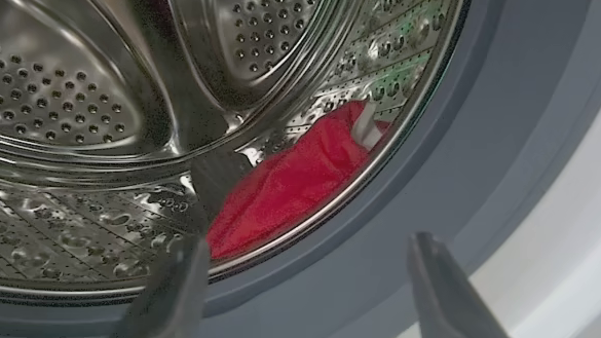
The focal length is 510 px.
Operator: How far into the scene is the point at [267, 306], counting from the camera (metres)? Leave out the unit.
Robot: 0.251
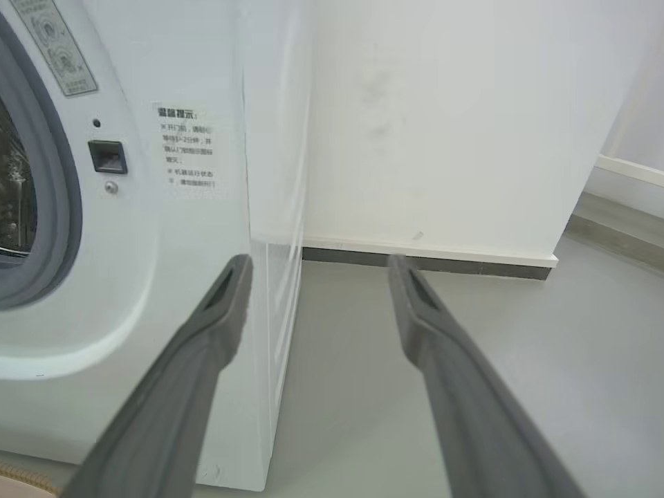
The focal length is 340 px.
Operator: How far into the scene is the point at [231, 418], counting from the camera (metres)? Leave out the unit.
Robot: 0.363
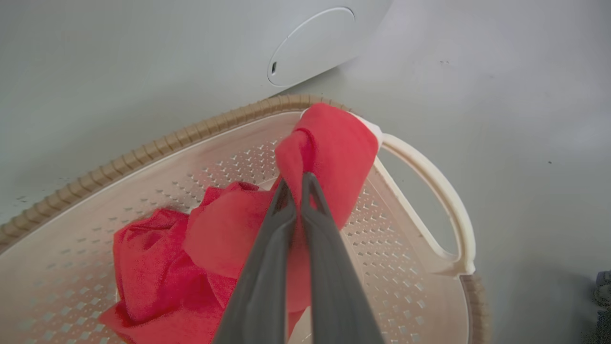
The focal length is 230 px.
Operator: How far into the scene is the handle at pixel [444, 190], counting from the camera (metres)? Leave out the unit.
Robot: 0.162
